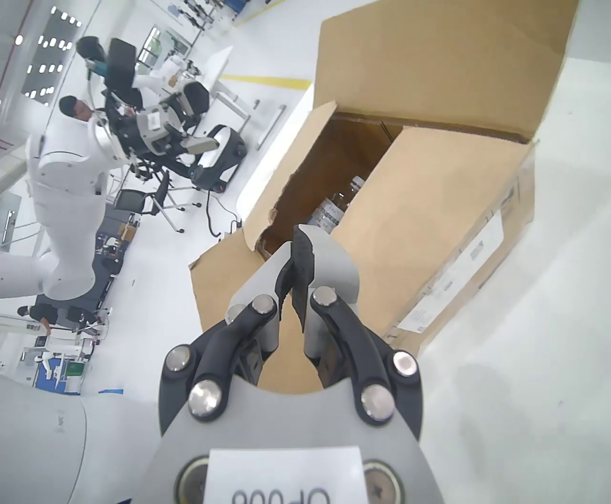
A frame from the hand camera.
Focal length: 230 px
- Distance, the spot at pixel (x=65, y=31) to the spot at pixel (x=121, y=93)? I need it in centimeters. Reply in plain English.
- Taking depth into account, the spot at pixel (x=65, y=31) and the spot at pixel (x=121, y=93) are 716.0 cm apart.
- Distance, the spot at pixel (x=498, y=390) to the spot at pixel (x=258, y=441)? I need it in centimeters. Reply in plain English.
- Taking depth into account, the spot at pixel (x=498, y=390) and the spot at pixel (x=258, y=441) are 32.0 cm apart.
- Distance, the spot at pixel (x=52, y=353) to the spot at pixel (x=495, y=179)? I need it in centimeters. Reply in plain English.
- Taking depth into account, the spot at pixel (x=52, y=353) and the spot at pixel (x=495, y=179) are 564.1 cm apart.
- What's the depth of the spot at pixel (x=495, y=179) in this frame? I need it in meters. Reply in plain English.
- The depth of the spot at pixel (x=495, y=179) is 0.161 m.
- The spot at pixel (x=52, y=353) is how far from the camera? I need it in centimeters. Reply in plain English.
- The spot at pixel (x=52, y=353) is at a depth of 346.6 cm.
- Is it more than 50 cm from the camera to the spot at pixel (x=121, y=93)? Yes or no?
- no
